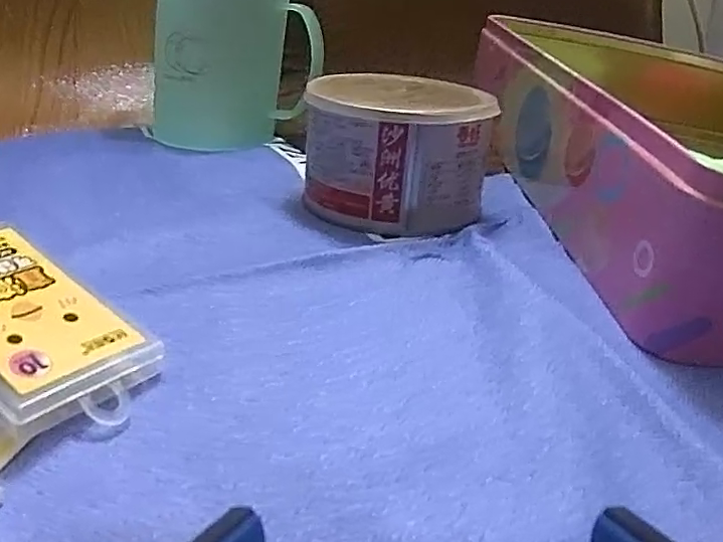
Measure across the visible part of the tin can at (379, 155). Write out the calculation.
Physical span ≈ 7.6 cm
Edge pixels: (305, 150), (484, 162)
Span in the image = √((484 - 305)² + (162 - 150)²) = 179 px
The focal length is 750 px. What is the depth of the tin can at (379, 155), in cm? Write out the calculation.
Depth = focal length × physical span / span in the image = 750 × 7.6 / 179 = 31.8 cm
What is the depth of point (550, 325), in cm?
24.8
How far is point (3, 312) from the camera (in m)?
0.185
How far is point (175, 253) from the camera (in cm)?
26.4
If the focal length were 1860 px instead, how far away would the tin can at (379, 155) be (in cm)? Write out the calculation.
Depth = focal length × physical span / span in the image = 1860 × 7.6 / 179 = 79.0 cm
